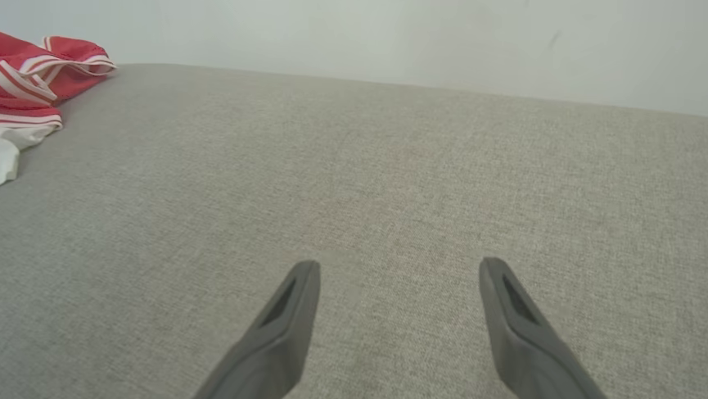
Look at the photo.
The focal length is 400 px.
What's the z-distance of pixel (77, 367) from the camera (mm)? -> about 175 millimeters
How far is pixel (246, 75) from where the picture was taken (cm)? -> about 43.6 centimeters
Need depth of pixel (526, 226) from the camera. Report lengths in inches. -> about 7.2 inches
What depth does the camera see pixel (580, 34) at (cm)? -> about 40.6 centimeters
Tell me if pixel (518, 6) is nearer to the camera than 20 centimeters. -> no
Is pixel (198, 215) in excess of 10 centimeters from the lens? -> yes
